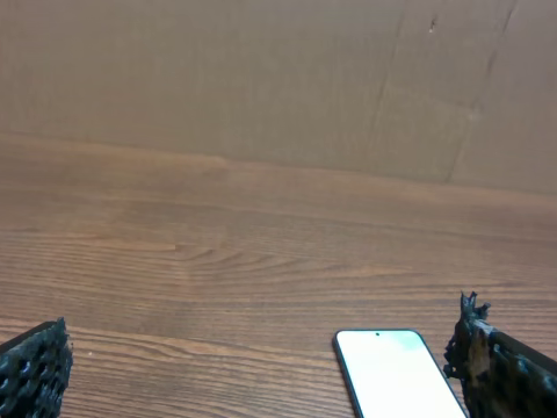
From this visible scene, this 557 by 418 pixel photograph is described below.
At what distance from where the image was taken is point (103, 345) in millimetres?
277

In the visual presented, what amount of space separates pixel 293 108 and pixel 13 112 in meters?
0.457

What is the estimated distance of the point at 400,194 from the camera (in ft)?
1.913

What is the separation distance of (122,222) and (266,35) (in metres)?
0.332

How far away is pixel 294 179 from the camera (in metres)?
0.580

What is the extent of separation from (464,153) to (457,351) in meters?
0.603

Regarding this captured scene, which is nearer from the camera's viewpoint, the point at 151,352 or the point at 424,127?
the point at 151,352

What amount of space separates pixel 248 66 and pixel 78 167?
0.952 feet

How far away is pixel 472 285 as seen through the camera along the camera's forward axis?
16.15 inches

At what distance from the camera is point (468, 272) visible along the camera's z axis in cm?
43.0

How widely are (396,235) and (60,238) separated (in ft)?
1.271

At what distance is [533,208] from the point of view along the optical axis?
597mm

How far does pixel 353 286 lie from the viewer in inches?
15.05

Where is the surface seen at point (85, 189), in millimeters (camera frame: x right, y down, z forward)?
(-251, -25, 470)

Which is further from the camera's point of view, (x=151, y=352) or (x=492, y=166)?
(x=492, y=166)

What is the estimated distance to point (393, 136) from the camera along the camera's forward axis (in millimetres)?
614

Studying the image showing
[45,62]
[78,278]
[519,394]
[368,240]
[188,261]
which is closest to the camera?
[519,394]

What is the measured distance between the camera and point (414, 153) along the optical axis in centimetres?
62.8

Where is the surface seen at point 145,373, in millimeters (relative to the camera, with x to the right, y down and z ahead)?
(-96, 118, 263)

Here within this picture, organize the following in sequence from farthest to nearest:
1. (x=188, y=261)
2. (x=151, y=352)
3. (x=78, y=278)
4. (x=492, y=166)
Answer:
(x=492, y=166)
(x=188, y=261)
(x=78, y=278)
(x=151, y=352)

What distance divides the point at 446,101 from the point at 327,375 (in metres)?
0.472

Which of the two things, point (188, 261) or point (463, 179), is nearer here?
point (188, 261)

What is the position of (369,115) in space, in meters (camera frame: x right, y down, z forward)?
(0.140, -0.145, 0.597)
